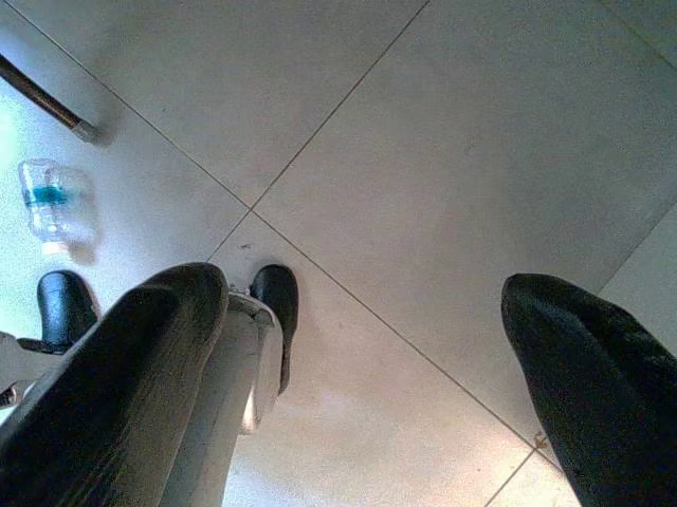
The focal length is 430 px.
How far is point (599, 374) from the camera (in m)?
0.07
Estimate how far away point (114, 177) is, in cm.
61.2
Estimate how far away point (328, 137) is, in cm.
61.4
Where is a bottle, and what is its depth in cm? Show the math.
Pixel: (55, 190)
Opposite edges: (49, 160), (66, 252)
Size in pixels = √((66 − 49)² + (252 − 160)²) = 94 px
Real size ≈ 13.3 cm
Depth = focal length × real size / size in pixels = 430 × 13.3 / 94 = 60.8 cm
